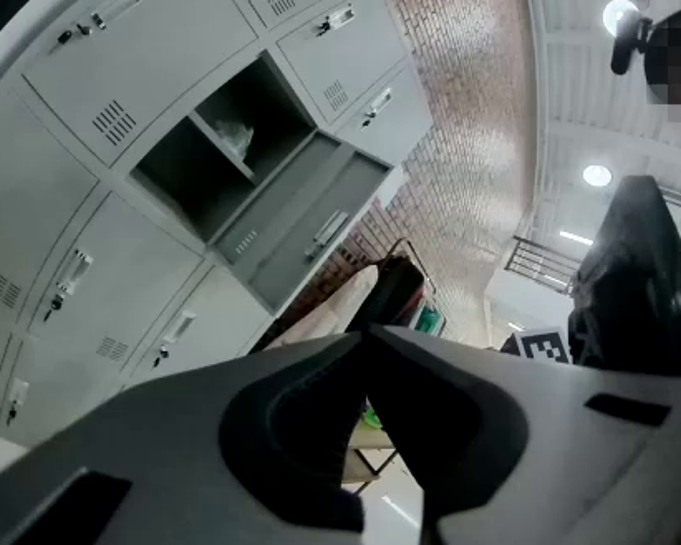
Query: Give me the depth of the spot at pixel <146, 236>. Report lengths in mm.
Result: Seen from the camera, the spot at pixel <146, 236> lies at a depth of 484 millimetres.
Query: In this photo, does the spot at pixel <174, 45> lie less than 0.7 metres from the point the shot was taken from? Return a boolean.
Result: True
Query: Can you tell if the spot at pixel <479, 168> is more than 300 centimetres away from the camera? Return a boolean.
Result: False
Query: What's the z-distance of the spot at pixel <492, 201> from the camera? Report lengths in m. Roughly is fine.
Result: In camera coordinates, the spot at pixel <492, 201> has a depth of 2.79 metres.
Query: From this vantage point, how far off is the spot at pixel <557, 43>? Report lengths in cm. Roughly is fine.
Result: The camera sees the spot at pixel <557, 43> at a depth of 180 centimetres.
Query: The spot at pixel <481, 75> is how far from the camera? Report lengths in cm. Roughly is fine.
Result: The estimated depth of the spot at pixel <481, 75> from the camera is 154 centimetres.
